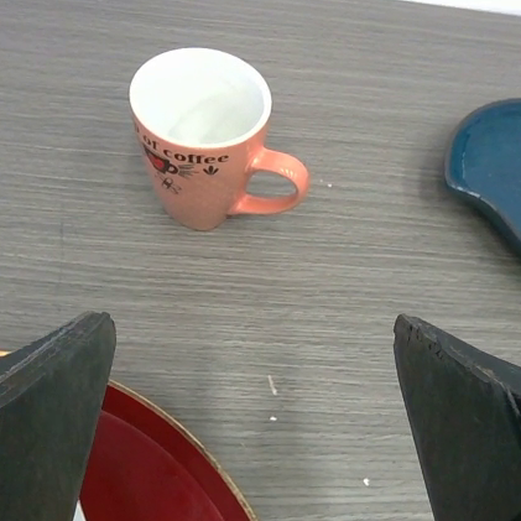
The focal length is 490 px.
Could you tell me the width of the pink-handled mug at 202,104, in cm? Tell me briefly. 6.9cm, roughly.
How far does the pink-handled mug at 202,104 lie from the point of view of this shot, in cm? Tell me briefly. Approximately 24.9cm.
